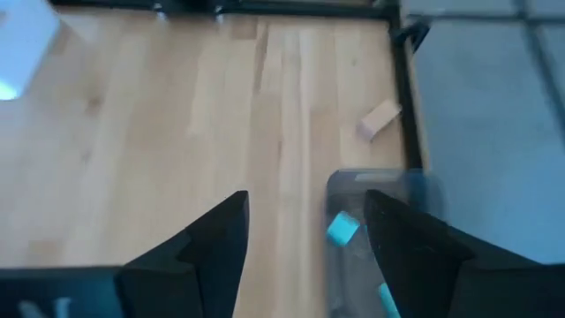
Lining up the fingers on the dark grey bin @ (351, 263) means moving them 8.4 cm right and 21.0 cm down.
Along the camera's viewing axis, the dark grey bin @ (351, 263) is 38.4 cm out.
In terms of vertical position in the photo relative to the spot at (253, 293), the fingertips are further up.
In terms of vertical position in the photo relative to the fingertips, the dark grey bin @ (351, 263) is further down.
